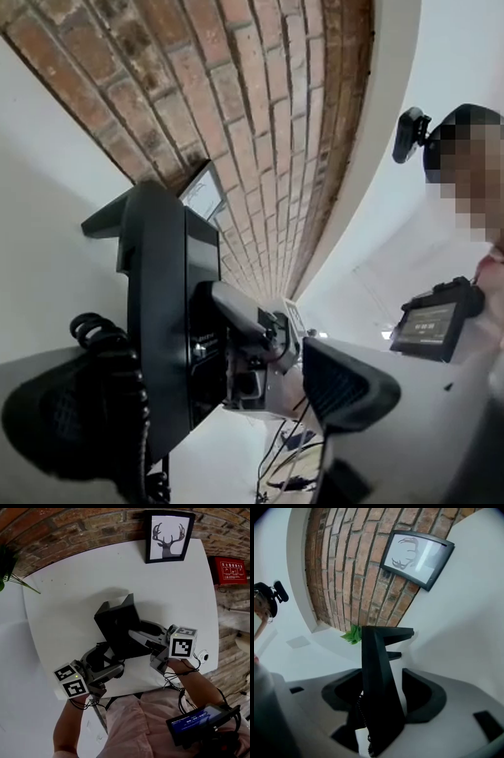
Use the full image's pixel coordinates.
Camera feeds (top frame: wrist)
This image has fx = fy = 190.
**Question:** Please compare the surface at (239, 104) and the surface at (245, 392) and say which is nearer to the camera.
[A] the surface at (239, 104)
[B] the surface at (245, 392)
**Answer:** [B]

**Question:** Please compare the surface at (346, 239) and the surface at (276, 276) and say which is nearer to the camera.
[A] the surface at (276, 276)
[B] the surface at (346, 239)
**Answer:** [B]

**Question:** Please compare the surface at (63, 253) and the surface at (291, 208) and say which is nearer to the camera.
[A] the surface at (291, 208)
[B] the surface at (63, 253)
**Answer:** [B]

